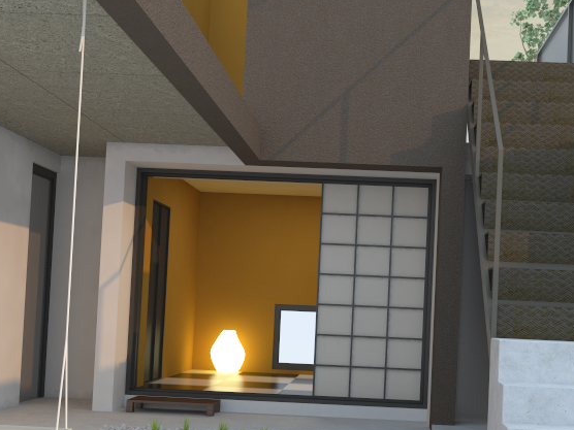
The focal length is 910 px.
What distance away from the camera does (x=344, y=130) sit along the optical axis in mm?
7108

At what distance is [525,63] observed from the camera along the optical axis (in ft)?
23.9

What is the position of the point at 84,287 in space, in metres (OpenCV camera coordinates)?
(-1.82, 0.66, 8.33)

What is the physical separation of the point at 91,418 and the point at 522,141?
3.81m

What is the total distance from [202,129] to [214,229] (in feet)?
12.9

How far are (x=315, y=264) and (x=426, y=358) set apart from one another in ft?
10.4

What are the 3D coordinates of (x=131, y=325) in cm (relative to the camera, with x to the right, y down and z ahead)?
(-131, 94, 780)

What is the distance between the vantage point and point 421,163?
7.03 metres

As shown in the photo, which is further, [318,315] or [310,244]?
[310,244]

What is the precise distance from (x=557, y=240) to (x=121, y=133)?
3475 mm

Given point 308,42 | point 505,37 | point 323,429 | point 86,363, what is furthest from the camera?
point 505,37

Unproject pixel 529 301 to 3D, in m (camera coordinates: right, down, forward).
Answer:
(1.40, 0.50, 5.16)

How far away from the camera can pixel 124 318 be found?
25.1 ft

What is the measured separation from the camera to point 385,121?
7.09 m

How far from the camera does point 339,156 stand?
23.3 ft

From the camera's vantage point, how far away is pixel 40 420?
22.0ft

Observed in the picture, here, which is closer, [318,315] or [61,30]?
[61,30]

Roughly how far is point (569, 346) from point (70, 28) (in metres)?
2.91

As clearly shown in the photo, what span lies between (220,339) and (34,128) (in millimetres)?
3854

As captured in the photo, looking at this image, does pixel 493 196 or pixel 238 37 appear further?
pixel 238 37

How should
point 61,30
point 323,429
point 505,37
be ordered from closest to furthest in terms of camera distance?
point 61,30 < point 323,429 < point 505,37

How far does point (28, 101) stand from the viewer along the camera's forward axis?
20.3 ft

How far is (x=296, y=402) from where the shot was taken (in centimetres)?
759
